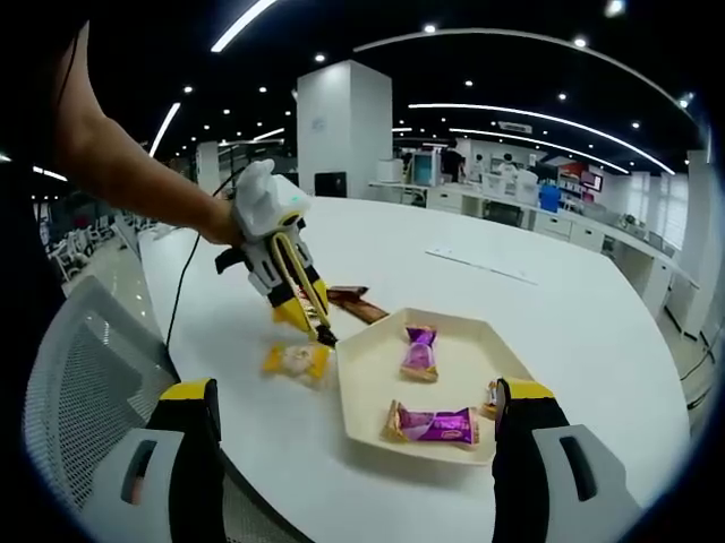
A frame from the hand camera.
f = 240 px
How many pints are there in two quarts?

There are four pints in two quarts.

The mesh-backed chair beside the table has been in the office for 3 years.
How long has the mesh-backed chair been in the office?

3 years

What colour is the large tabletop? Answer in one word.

White

Depth-wise, how much farther is pixel (373, 109) than pixel (438, 353)? (in m) Round it. Just the number.

2.4

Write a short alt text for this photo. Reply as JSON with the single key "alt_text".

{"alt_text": "A hand-held gripper reaches toward wrapped snacks beside a shallow tray on a table in a large office."}

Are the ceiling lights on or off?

The ceiling lights are on.

